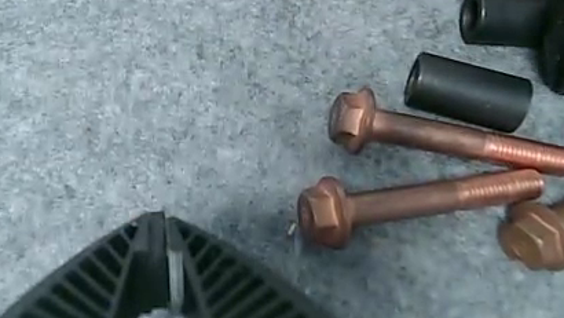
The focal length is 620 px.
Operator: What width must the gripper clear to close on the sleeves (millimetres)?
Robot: 18 mm
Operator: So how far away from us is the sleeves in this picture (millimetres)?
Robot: 190 mm
